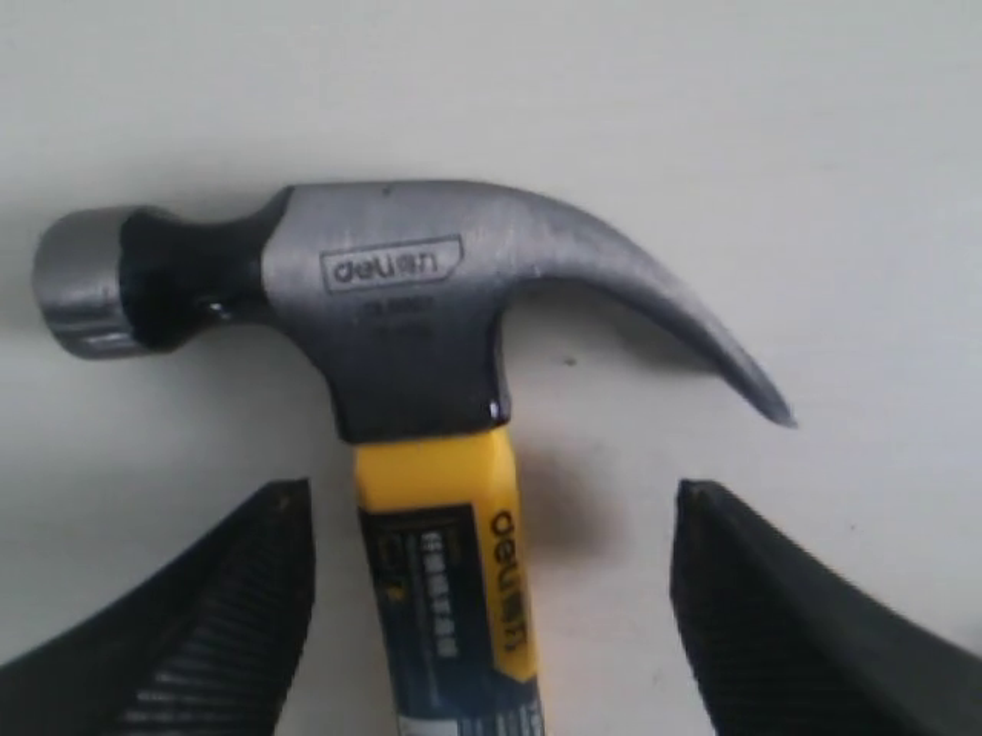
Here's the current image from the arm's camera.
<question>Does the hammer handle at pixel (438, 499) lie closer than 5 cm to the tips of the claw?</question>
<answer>yes</answer>
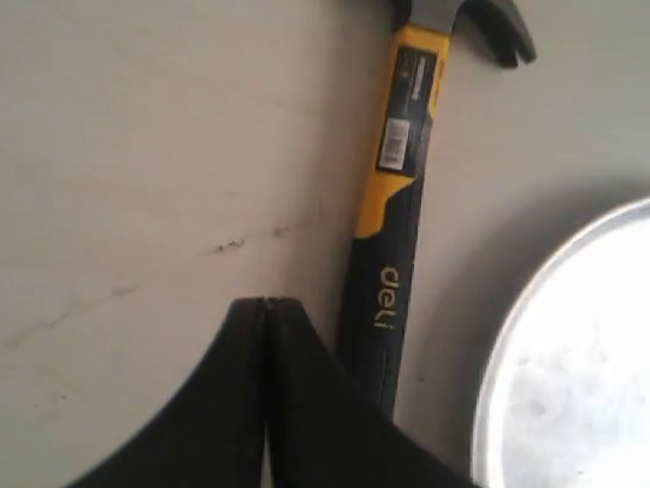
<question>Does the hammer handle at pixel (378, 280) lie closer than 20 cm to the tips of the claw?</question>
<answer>yes</answer>
